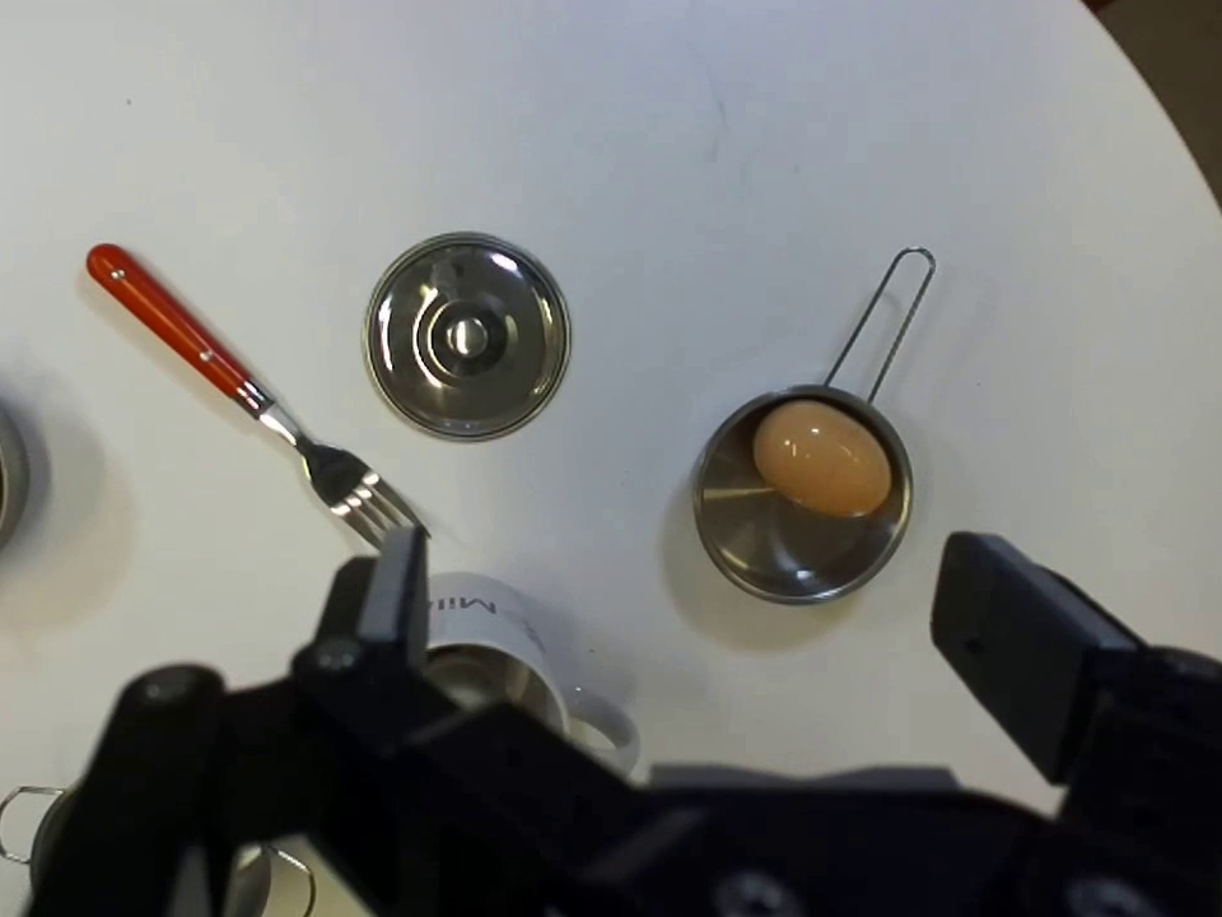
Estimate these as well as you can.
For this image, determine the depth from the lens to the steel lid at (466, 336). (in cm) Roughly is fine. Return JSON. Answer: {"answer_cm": 42}
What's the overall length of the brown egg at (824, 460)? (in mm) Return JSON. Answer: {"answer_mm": 62}
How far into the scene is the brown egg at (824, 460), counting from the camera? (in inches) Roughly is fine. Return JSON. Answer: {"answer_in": 16}
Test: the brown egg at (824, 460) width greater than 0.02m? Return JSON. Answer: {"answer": true}
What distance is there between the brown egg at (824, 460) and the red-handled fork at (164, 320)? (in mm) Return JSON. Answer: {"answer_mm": 291}
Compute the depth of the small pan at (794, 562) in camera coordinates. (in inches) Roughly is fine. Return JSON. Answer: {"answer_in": 17}
